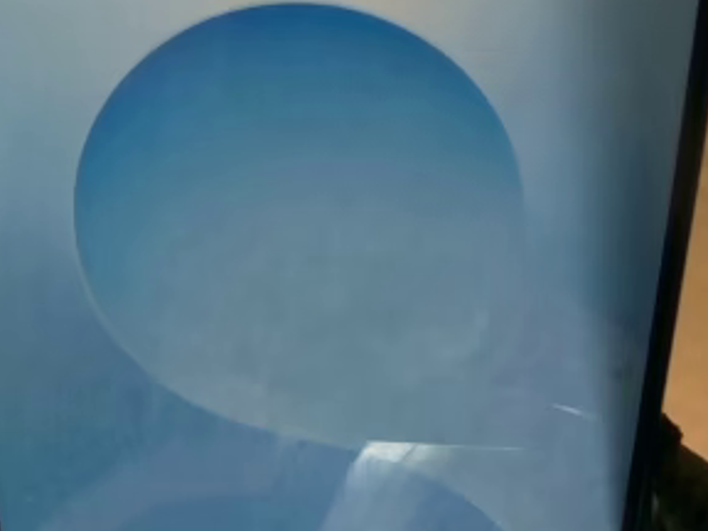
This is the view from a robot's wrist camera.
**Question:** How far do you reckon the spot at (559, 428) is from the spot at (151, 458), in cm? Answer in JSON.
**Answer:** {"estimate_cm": 4.4}

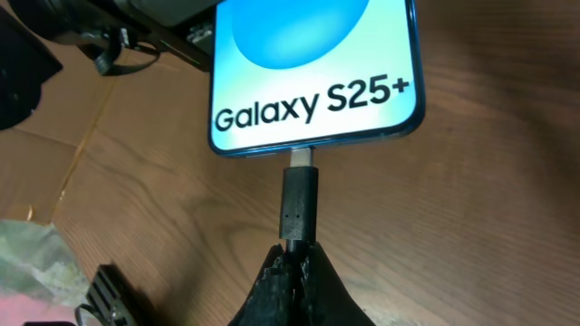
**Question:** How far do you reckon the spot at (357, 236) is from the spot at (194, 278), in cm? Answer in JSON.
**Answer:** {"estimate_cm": 24.3}

